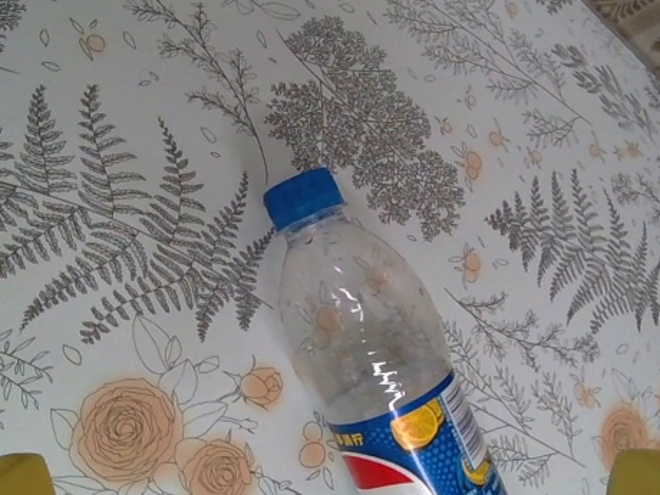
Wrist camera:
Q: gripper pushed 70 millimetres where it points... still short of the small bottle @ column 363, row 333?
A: Yes
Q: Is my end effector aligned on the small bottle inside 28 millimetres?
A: No
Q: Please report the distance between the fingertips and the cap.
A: 139 millimetres
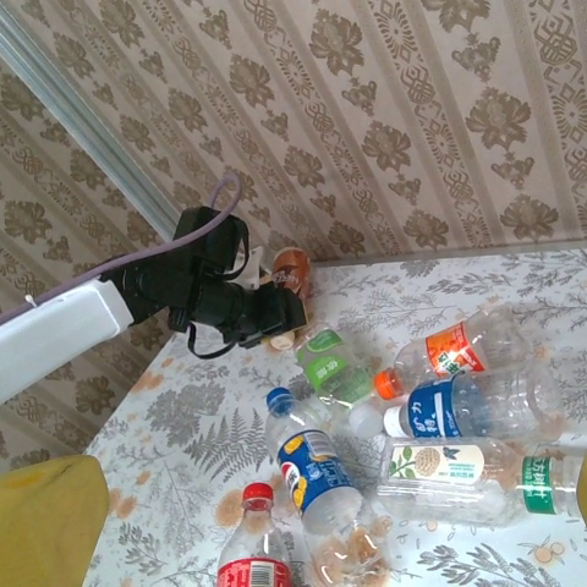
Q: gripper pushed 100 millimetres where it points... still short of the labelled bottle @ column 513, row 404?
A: Yes
